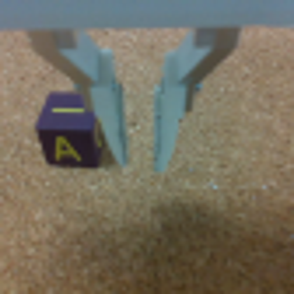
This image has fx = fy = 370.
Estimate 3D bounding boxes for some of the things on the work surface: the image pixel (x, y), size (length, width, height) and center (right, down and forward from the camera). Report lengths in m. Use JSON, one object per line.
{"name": "purple cube", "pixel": [68, 134], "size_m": [0.037, 0.037, 0.036], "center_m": [-0.048, -0.011, 0.247]}

